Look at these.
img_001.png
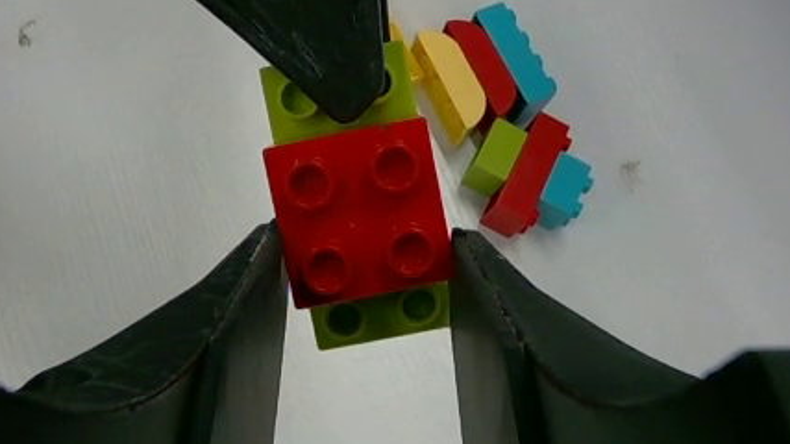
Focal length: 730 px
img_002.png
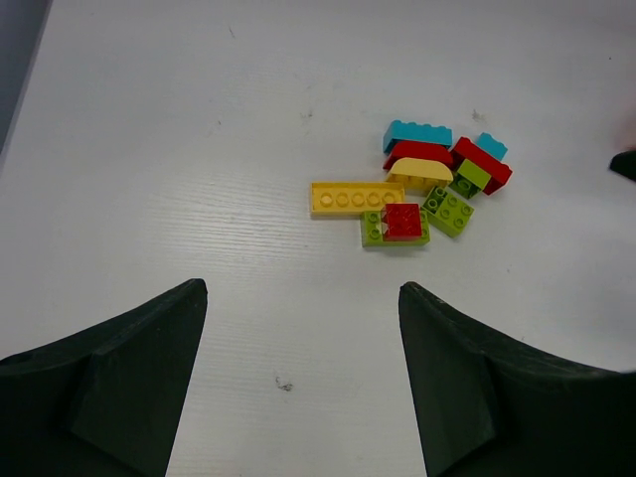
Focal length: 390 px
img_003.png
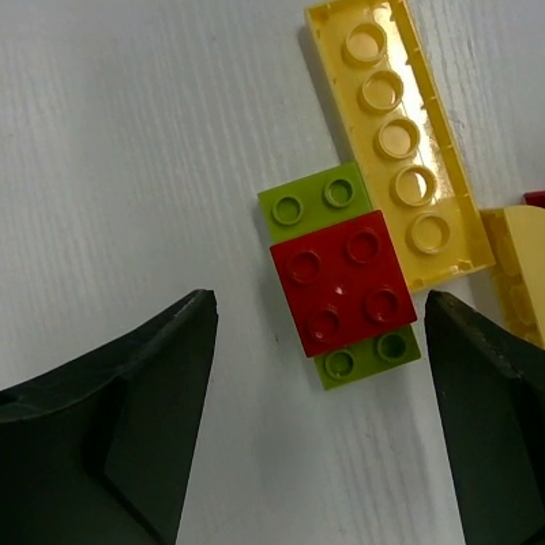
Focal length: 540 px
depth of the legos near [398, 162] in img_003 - 17.0 centimeters
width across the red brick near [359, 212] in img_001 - 3.0 centimeters
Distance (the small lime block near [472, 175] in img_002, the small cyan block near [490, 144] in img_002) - 4.3 centimeters
